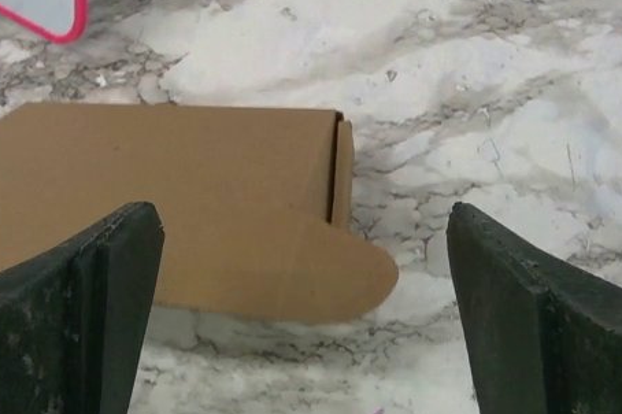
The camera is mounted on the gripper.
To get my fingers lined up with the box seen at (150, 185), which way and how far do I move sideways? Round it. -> 7 cm left
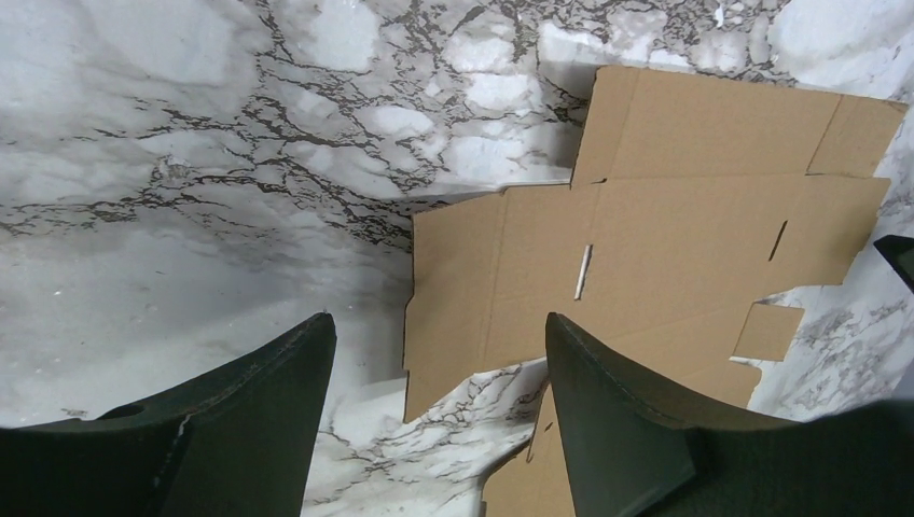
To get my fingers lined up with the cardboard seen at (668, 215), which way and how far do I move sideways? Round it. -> 12 cm right
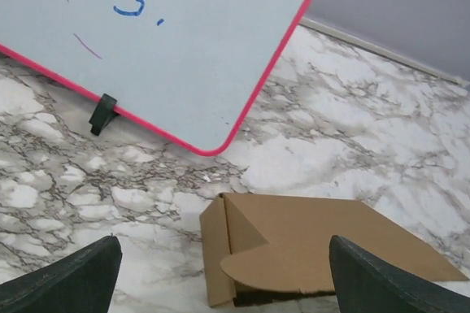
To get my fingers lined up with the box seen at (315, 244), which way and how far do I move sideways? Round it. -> 7 cm right
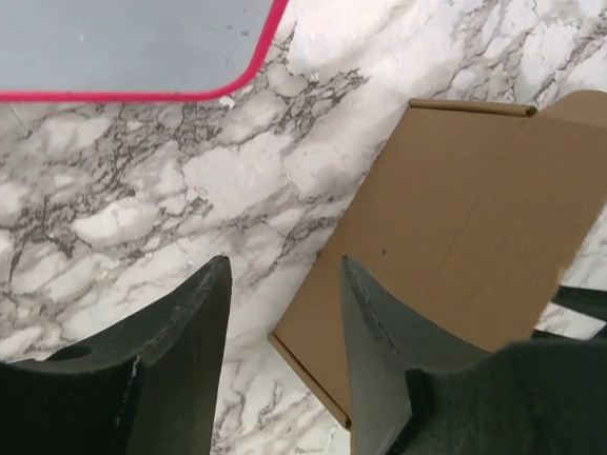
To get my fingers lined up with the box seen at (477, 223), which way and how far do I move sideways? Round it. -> 9 cm right
